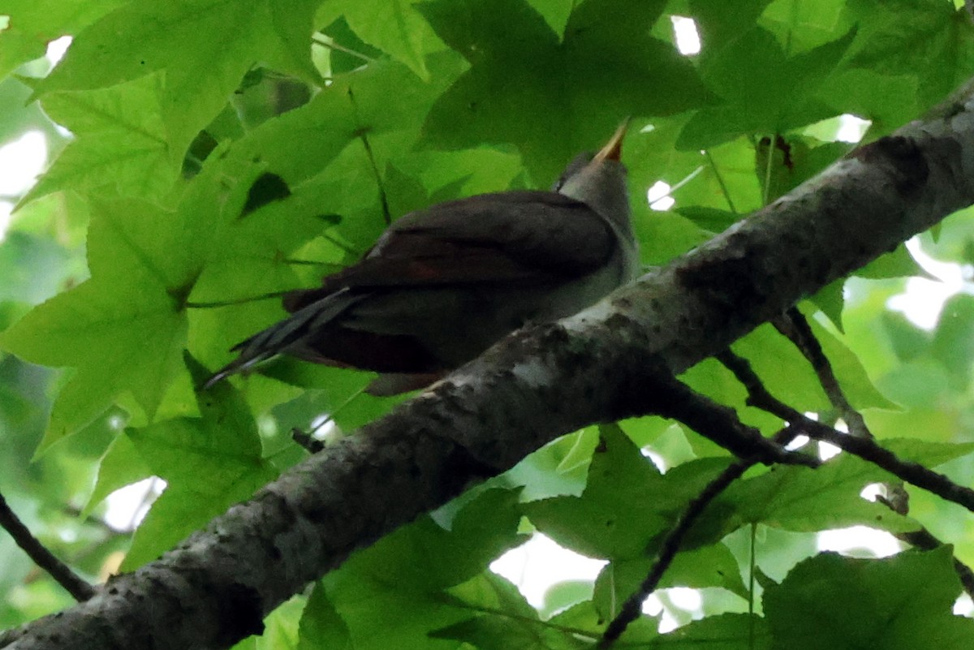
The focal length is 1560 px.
What's the depth of the bird at (462, 278) in this frame? Roughly is fine. 698 mm
Which has more distance from the camera: the spot at (678, 186) or the bare twig at (717, 423)? the spot at (678, 186)
Range to the green leaf at (620, 502)? Roughly is fine. 576 mm
Estimate the distance from the camera to the spot at (555, 249). Roughly is fine. 736 mm
Which one is more in the foreground, the spot at (120, 349) or the spot at (444, 396)? the spot at (444, 396)
Based on this photo, what's the distance between the bare twig at (717, 423) and the spot at (555, 249)? Roughly is fine. 209 mm
If you measured straight from the green leaf at (620, 502) to the bird at (462, 278) with a ruler, what would you get? Roughly is fine. 161 mm
